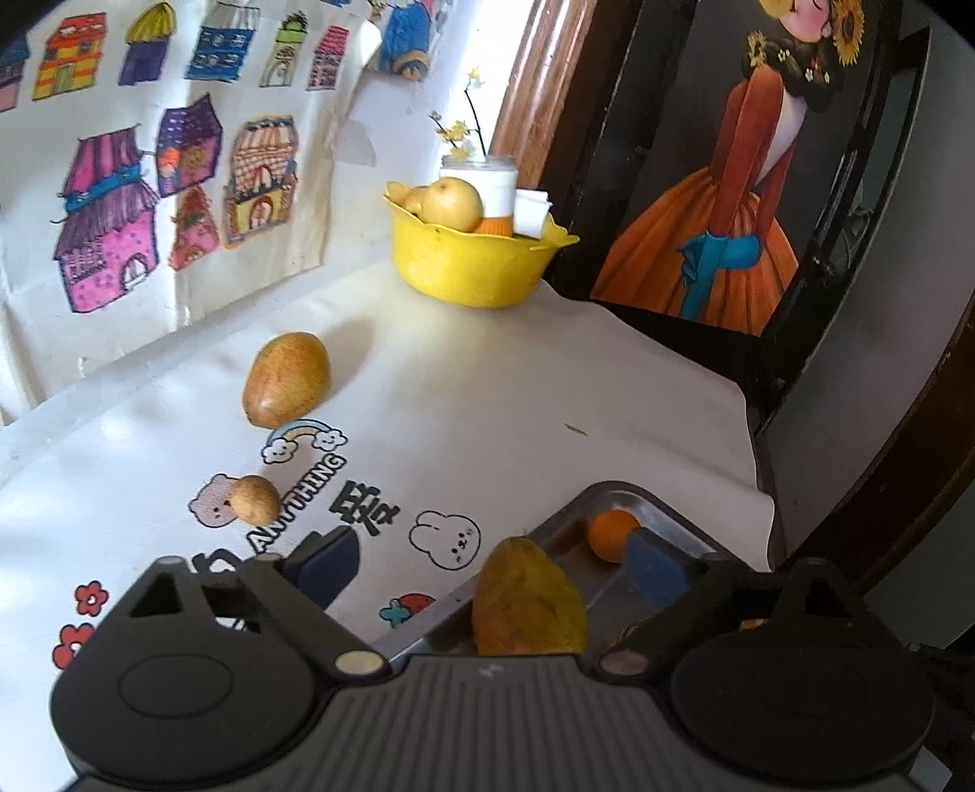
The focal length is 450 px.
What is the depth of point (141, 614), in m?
0.07
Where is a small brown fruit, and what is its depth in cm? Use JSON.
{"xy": [289, 378], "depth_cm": 25.8}
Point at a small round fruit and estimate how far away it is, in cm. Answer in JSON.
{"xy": [607, 534], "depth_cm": 25.9}
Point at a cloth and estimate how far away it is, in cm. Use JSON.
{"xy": [455, 421], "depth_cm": 33.5}
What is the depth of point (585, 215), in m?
0.74
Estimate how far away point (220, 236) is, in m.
0.28
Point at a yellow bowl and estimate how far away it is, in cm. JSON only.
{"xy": [479, 270], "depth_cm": 42.3}
